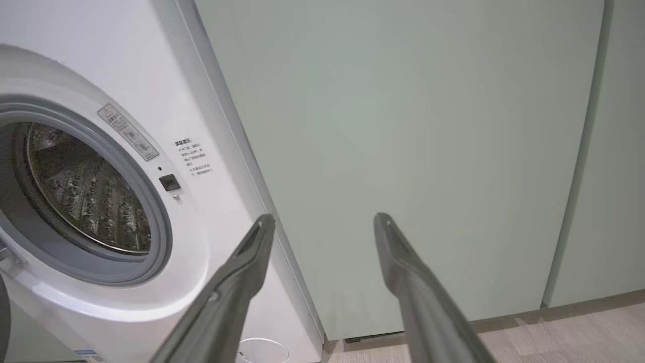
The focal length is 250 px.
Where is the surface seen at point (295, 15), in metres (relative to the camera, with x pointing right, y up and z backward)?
(-0.030, 0.194, -0.251)

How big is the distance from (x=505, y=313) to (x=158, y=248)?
2.164 feet

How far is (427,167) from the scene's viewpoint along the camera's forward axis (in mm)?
331

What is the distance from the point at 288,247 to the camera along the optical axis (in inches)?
16.23

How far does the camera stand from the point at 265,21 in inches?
9.99

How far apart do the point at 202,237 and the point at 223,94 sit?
22.3cm

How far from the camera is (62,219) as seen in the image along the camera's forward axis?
502 millimetres

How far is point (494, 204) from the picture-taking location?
358 mm

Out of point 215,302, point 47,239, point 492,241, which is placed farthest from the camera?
point 47,239

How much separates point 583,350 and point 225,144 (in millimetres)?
756

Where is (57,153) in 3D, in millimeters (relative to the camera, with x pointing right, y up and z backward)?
(-487, 90, -426)

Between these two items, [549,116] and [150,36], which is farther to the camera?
[549,116]

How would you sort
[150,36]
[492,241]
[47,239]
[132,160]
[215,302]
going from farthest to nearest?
1. [47,239]
2. [492,241]
3. [132,160]
4. [150,36]
5. [215,302]

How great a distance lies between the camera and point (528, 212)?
364 mm

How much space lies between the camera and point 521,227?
1.238 feet

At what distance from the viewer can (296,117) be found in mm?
302

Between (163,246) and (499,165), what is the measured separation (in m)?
0.531

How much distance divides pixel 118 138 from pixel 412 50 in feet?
1.276

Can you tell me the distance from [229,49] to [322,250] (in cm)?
29.8

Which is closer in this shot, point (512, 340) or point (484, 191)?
point (484, 191)

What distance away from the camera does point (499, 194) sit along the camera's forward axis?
1.148 feet

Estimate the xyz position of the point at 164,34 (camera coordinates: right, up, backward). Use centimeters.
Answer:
(-16.8, 17.7, -24.9)

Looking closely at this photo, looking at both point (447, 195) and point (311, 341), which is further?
point (311, 341)
